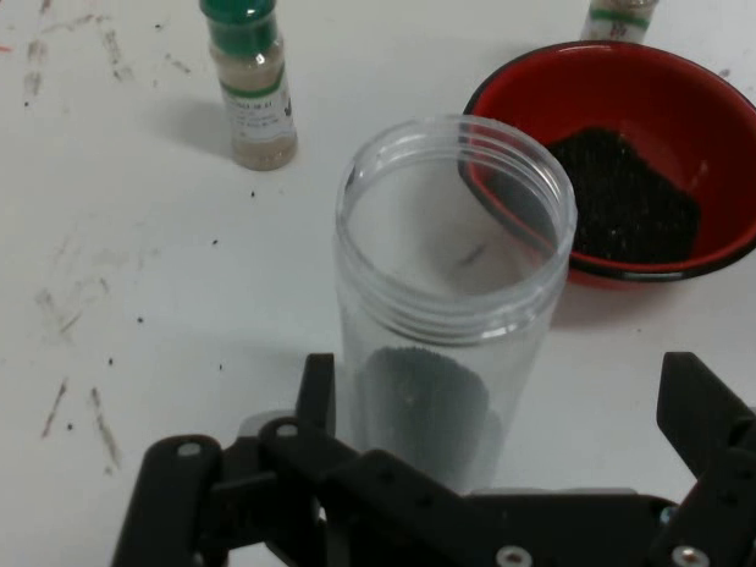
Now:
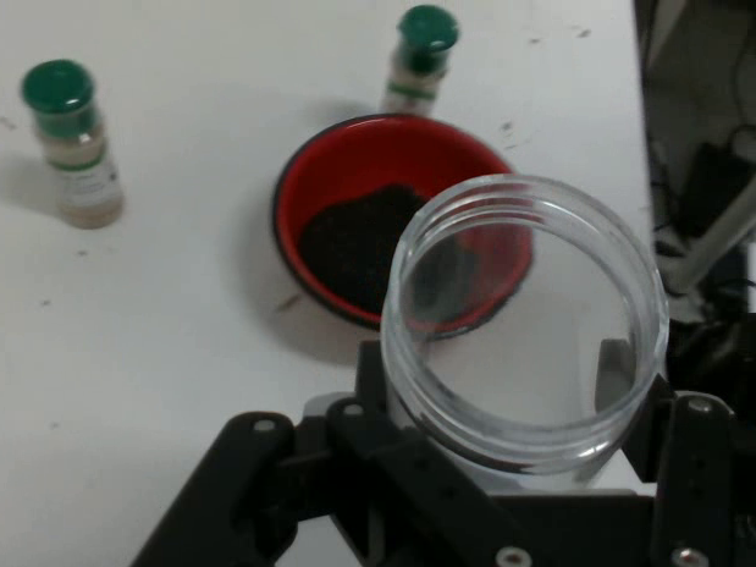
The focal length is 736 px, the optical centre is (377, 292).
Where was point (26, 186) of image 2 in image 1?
[199, 127]
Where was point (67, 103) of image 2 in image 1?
[245, 13]
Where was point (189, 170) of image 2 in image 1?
[365, 115]
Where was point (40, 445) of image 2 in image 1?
[200, 387]
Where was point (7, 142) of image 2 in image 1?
[183, 85]
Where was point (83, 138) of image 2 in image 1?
[260, 60]
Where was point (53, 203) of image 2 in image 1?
[224, 145]
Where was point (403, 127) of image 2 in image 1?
[614, 55]
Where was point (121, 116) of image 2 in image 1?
[296, 62]
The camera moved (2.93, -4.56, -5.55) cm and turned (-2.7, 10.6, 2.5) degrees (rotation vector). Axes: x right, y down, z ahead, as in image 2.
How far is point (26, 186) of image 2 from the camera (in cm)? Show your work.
Match in image 1: (199, 127)
Lens distortion: small
Without the rotation = (199, 127) rotated by (2.7, -10.6, -2.5) degrees = (34, 89)
Disparity in y = 89 - 186 = -97 px
Pixels from centre = 89 - 292 = -203 px
Depth = (focal length * move down - pixels from centre * move ahead) / disparity = (736 * (-4.56) - (-203) * (-5.55)) / (-97) = (-3356.16 - 1126.65) / (-97) = -4482.81 / (-97) = 46.2 cm
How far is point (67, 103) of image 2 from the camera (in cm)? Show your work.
Match in image 1: (245, 13)
Lens distortion: small
Without the rotation = (245, 13) rotated by (2.7, -10.6, -2.5) degrees = (80, -35)
Disparity in y = -35 - 103 = -138 px
Pixels from centre = -35 - 292 = -327 px
Depth = (focal length * move down - pixels from centre * move ahead) / disparity = (736 * (-4.56) - (-327) * (-5.55)) / (-138) = (-3356.16 - 1814.85) / (-138) = -5171.01 / (-138) = 37.5 cm
